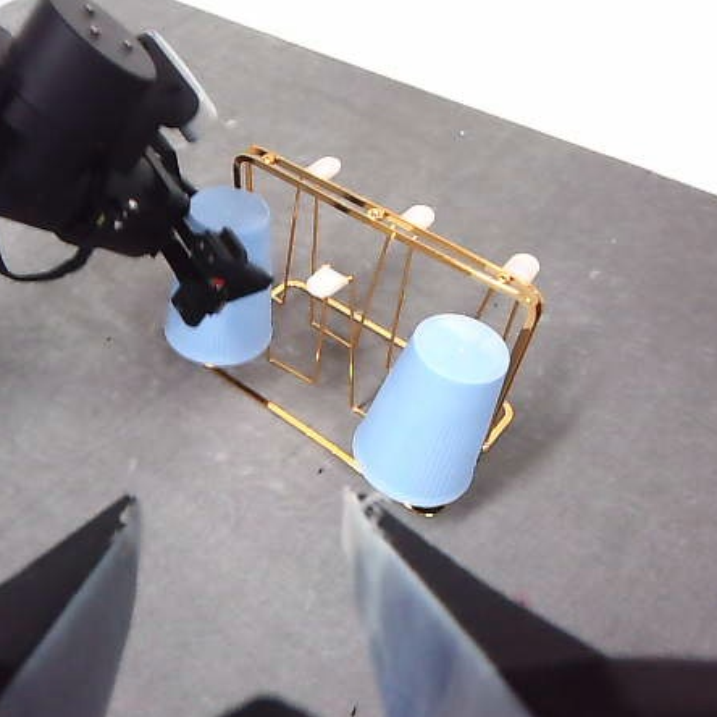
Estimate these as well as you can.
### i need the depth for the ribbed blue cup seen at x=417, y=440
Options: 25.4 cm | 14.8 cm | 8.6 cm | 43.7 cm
43.7 cm

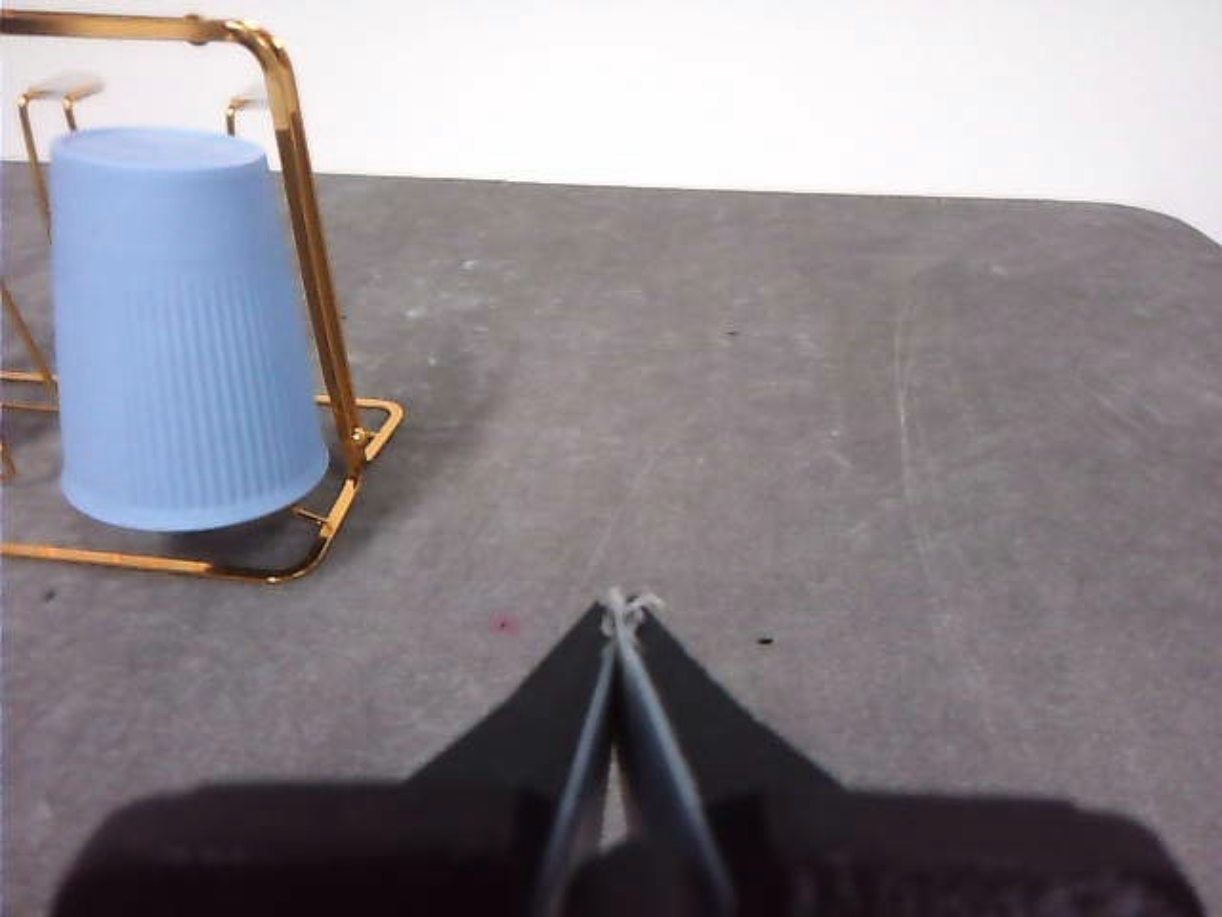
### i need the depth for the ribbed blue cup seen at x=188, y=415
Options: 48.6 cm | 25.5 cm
25.5 cm

